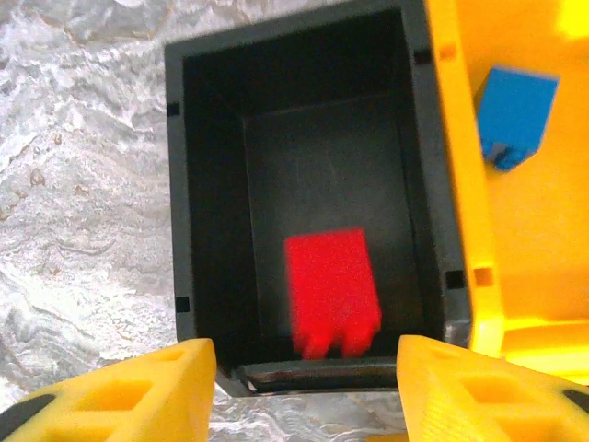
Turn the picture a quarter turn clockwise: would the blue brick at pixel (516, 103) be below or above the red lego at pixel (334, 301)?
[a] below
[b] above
[a]

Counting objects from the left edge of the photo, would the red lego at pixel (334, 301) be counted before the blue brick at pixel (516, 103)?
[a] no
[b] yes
[b]

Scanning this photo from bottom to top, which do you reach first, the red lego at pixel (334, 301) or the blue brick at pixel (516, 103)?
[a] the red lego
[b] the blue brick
[a]

